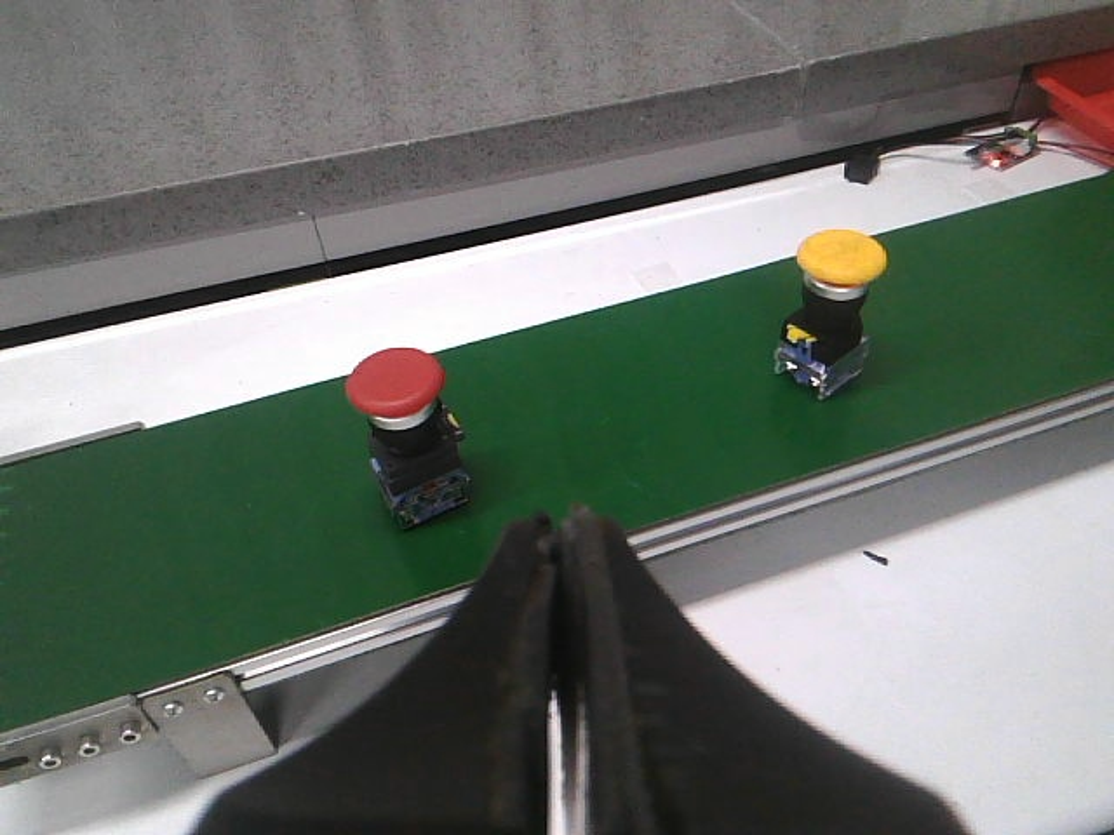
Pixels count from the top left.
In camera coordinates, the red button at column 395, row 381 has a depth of 0.335 meters.
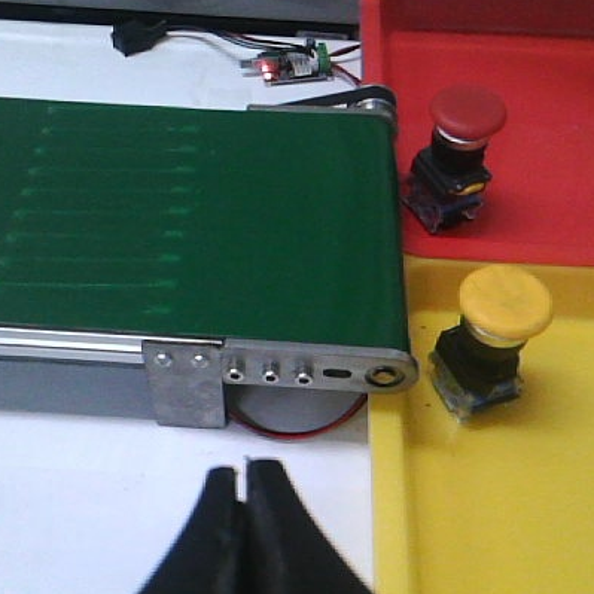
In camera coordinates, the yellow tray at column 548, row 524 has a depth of 0.326 meters.
